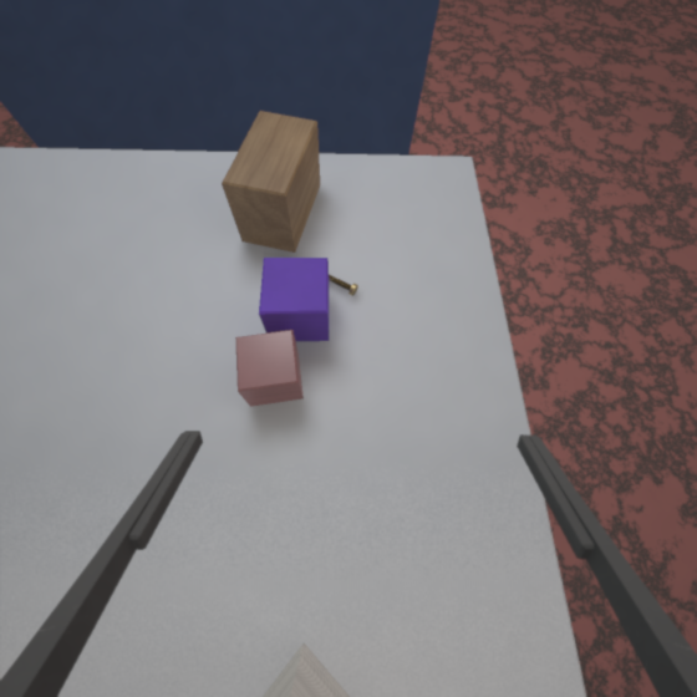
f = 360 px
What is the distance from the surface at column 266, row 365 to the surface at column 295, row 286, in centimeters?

5.4 centimetres

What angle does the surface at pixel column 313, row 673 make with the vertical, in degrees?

0 degrees

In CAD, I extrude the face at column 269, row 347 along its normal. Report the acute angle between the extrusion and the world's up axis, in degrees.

0 degrees

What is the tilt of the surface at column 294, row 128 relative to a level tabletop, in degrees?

0 degrees

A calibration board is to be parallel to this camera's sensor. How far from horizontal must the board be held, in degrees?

24 degrees

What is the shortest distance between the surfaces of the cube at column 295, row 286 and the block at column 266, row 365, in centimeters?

0.7 centimetres

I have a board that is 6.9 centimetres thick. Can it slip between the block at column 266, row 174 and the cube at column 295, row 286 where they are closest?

no

